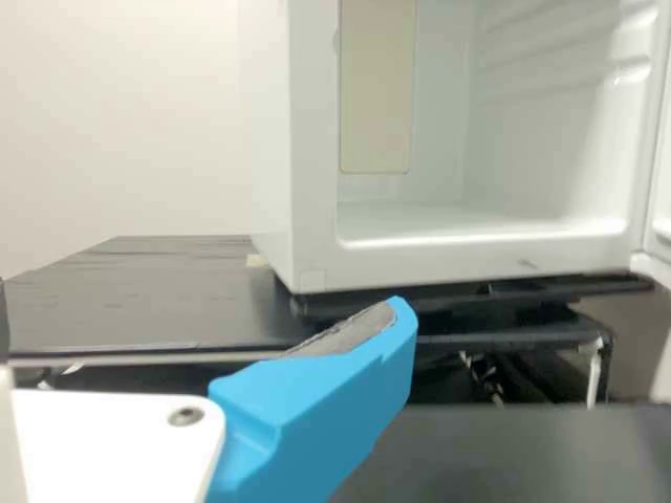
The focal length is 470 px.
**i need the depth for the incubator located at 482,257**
15.5 in.

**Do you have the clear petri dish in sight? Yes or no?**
No.

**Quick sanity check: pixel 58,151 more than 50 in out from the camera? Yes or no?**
No.

